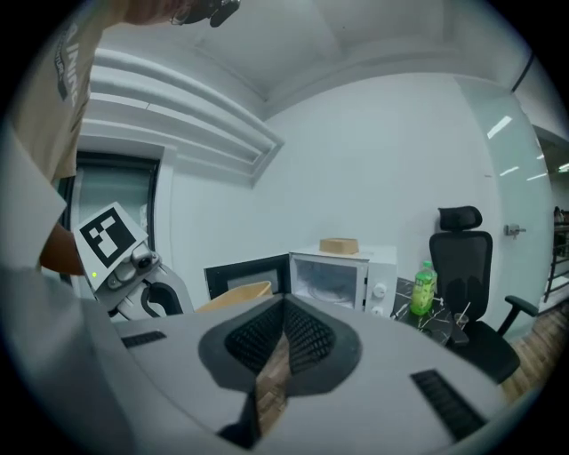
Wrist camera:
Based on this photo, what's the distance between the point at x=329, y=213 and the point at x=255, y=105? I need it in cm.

183.6 centimetres

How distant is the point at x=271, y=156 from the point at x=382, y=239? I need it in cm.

About 135.9 centimetres apart.

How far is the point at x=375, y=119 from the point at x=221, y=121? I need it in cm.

Close to 129.3 centimetres.

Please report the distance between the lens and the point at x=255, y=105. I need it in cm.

That's 148.9 centimetres.

